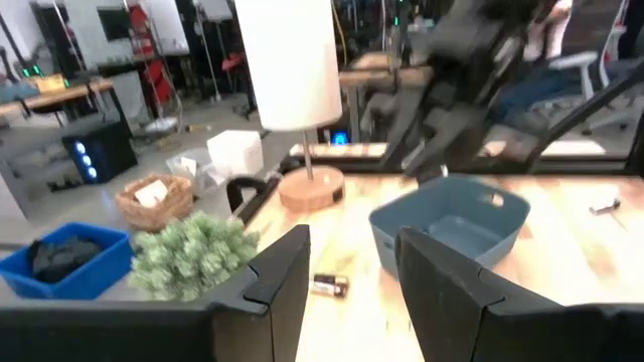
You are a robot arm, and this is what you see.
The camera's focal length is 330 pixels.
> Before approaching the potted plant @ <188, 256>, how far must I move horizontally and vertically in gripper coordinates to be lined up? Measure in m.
0.156 m to the left; 0.136 m down
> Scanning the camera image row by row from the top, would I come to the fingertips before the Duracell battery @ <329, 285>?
Yes
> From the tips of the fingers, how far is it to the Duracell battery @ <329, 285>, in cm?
Approx. 35.2 cm
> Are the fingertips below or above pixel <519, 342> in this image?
Above
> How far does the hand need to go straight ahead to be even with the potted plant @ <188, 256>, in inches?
Approx. 7.9 in
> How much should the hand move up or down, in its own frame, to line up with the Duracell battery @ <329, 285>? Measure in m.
0.224 m down
